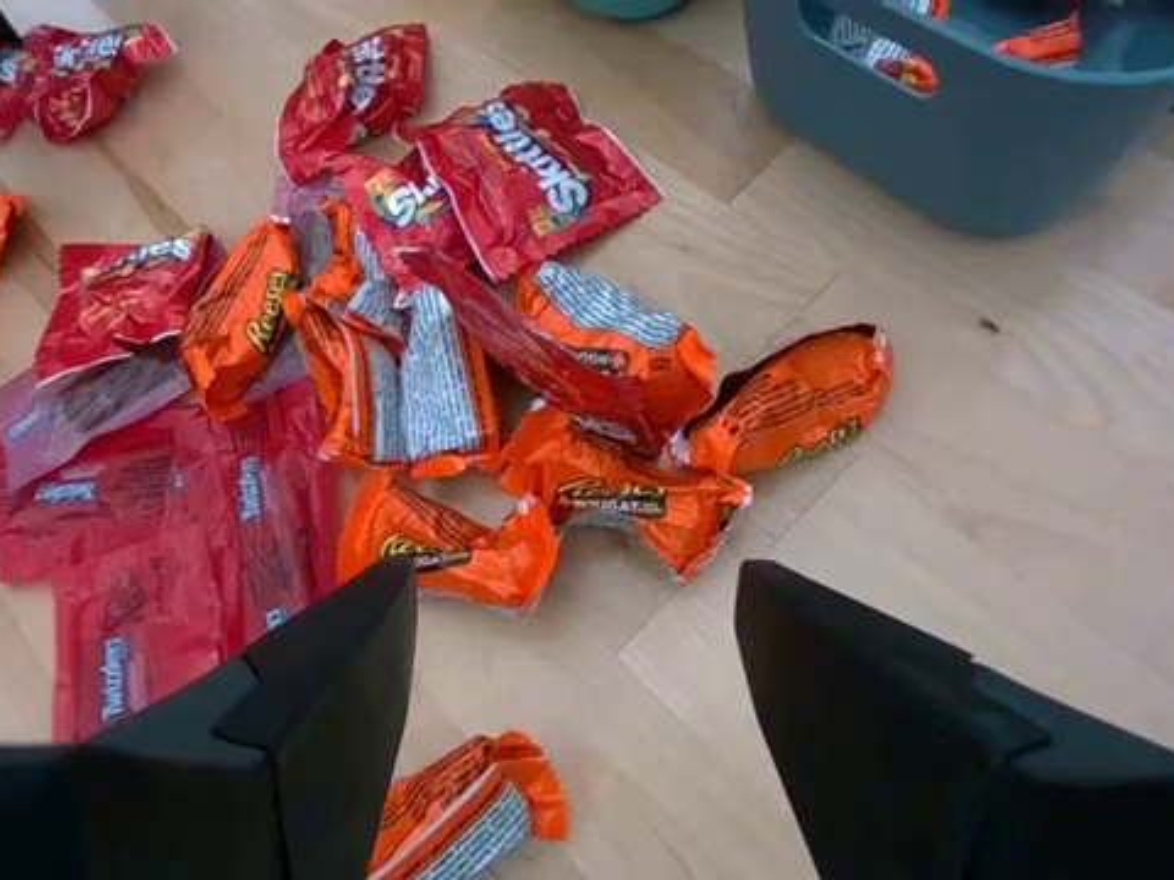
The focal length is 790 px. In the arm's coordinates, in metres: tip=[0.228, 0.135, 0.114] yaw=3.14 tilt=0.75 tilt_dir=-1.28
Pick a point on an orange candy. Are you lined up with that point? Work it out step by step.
Orange candy: at (483, 563)
Spot straight below the gripper: (656, 659)
Offset right in the image ≈ -0.043 m
Offset up in the image ≈ 0.024 m
Image right, in the arm's axes = (cos(yaw), sin(yaw)) = (cos(3.14), sin(3.14)) = (-1.000, 0.002)
Image up, in the arm's axes = (-sin(yaw), cos(yaw)) = (-0.002, -1.000)
Move = offset right · image right + offset up · image up = -0.043 · (-1.000, 0.002) + 0.024 · (-0.002, -1.000) = (0.043, -0.024) m
Goal = tip + move = (0.228, 0.135) + (0.043, -0.024) = (0.271, 0.111) m
Distance to move = √(0.043² + (-0.024)²) = 0.049 m
Lined up (within 0.02 m)? 0.049 ≥ 0.02, so no
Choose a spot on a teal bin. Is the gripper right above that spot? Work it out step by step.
Teal bin: at (994, 150)
Spot straight below the gripper: (656, 659)
Offset right in the image ≈ 0.101 m
Offset up in the image ≈ 0.127 m
Image right, in the arm's axes = (cos(yaw), sin(yaw)) = (cos(3.14), sin(3.14)) = (-1.000, 0.002)
Image up, in the arm's axes = (-sin(yaw), cos(yaw)) = (-0.002, -1.000)
Move = offset right · image right + offset up · image up = 0.101 · (-1.000, 0.002) + 0.127 · (-0.002, -1.000) = (-0.101, -0.127) m
Goal = tip + move = (0.228, 0.135) + (-0.101, -0.127) = (0.127, 0.008) m
Distance to move = √((-0.101)² + (-0.127)²) = 0.162 m
Lined up (within 0.02 m)? 0.162 ≥ 0.02, so no
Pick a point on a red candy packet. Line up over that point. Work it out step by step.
Red candy packet: at (546, 184)
Spot straight below the gripper: (656, 659)
Offset right in the image ≈ -0.027 m
Offset up in the image ≈ 0.163 m
Image right, in the arm's axes = (cos(yaw), sin(yaw)) = (cos(3.14), sin(3.14)) = (-1.000, 0.002)
Image up, in the arm's axes = (-sin(yaw), cos(yaw)) = (-0.002, -1.000)
Move = offset right · image right + offset up · image up = -0.027 · (-1.000, 0.002) + 0.163 · (-0.002, -1.000) = (0.027, -0.163) m
Goal = tip + move = (0.228, 0.135) + (0.027, -0.163) = (0.255, -0.028) m
Distance to move = √(0.027² + (-0.163)²) = 0.165 m
Lined up before moving (within 0.02 m)? 0.165 ≥ 0.02, so no
